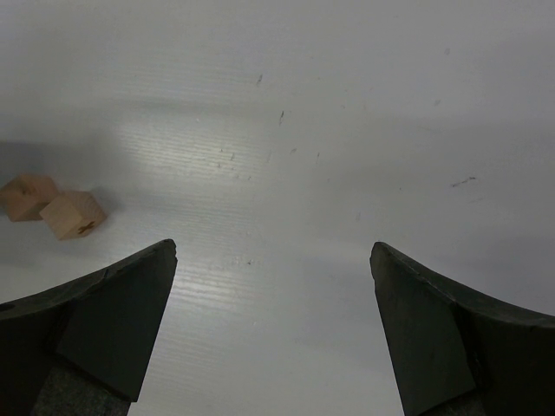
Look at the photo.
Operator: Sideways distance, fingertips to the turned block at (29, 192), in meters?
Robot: Left by 0.205 meters
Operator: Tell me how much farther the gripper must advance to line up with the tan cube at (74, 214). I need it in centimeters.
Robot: 8.6 centimeters
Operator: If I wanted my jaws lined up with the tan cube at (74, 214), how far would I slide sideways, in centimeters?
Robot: Left by 16.4 centimeters
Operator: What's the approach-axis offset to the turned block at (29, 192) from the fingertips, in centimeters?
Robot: 10.3 centimeters
